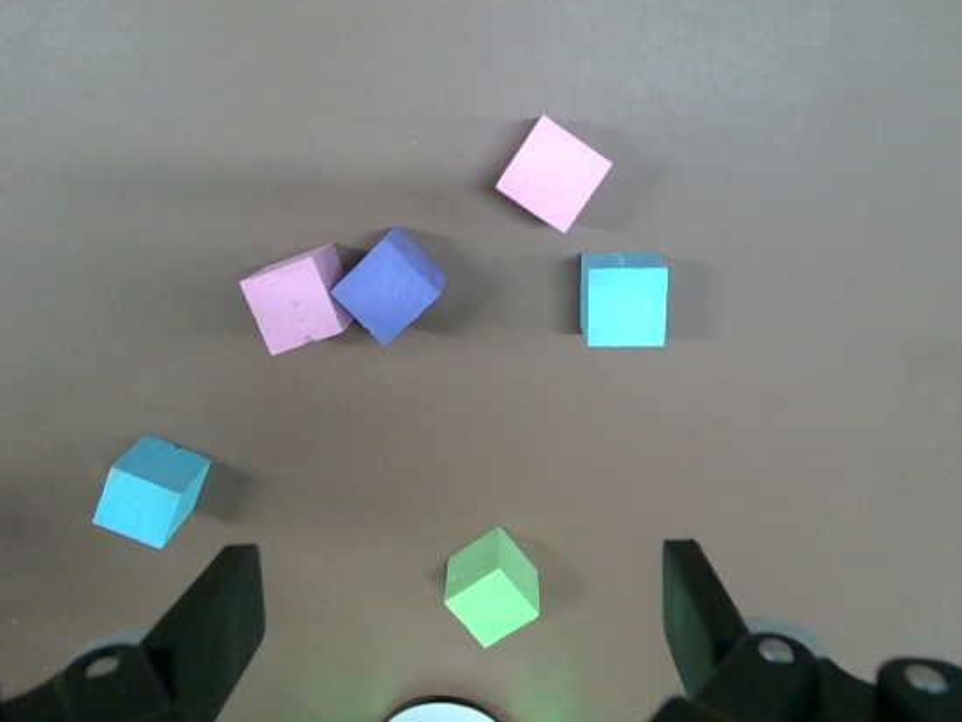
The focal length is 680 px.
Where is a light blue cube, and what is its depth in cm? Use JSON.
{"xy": [624, 286], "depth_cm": 49.9}
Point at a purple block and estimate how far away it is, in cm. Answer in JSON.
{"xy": [390, 289], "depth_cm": 50.5}
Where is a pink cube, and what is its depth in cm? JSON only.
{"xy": [554, 175], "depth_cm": 47.5}
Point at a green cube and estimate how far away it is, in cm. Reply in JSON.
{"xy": [492, 594], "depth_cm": 57.6}
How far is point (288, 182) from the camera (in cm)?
54.3
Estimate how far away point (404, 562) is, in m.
0.636
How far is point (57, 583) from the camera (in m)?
0.651
